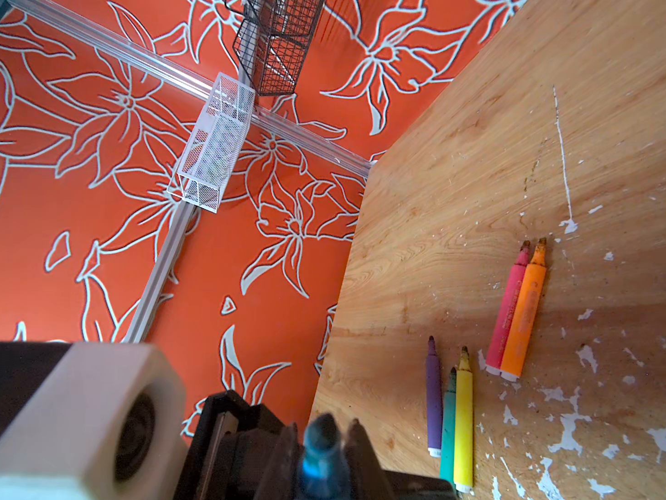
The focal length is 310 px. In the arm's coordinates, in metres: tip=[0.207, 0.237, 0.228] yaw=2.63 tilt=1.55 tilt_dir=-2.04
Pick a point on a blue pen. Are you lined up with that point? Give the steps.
Blue pen: pixel (319, 493)
Going straight down, the gripper lands at: (320, 440)
Offset right in the image: about 0.016 m
Offset up in the image: about -0.022 m
Image right, in the arm's axes = (cos(yaw), sin(yaw)) = (cos(2.63), sin(2.63)) = (-0.872, 0.490)
Image up, in the arm's axes = (-sin(yaw), cos(yaw)) = (-0.490, -0.872)
Move = offset right * image right + offset up * image up = 0.016 * (-0.872, 0.490) + (-0.022) * (-0.490, -0.872) = (-0.003, 0.027) m
Goal = tip + move = (0.207, 0.237) + (-0.003, 0.027) = (0.204, 0.264) m
Length of the move = sqrt((-0.003)^2 + 0.027^2) = 0.027 m
Lined up (within 0.02 m)? 0.027 >= 0.02, so no
